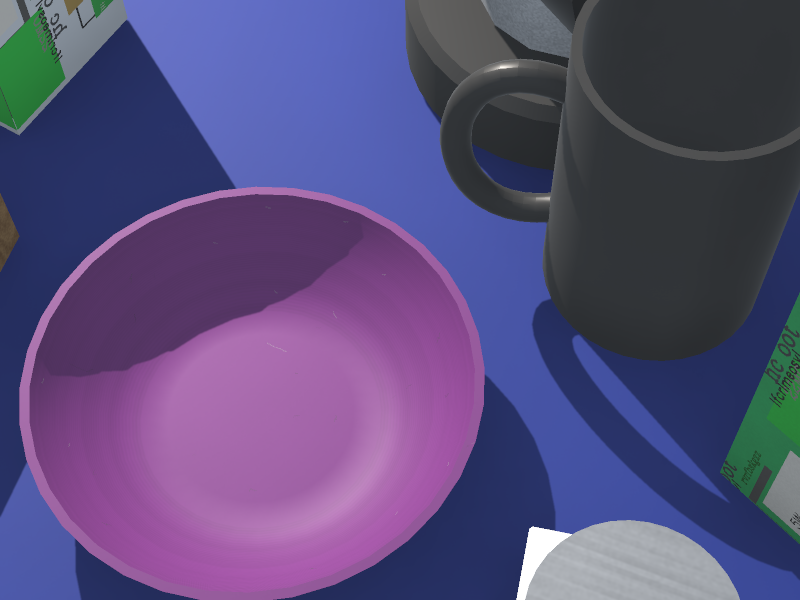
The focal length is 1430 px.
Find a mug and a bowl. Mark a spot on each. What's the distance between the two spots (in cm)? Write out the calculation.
Mug: pixel (638, 199), depth ≈ 40.0 cm
Bowl: pixel (251, 394), depth ≈ 46.4 cm
Gap across the image ≈ 12.9 cm
Depth gap = 46.4 − 40.0 = 6.4 cm
Straight-line distance = √(gap across the image² + depth gap²) = √(12.9² + 6.4²) = 14.4 cm
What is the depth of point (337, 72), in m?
0.54
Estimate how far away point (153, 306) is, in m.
0.47
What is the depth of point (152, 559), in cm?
41.9
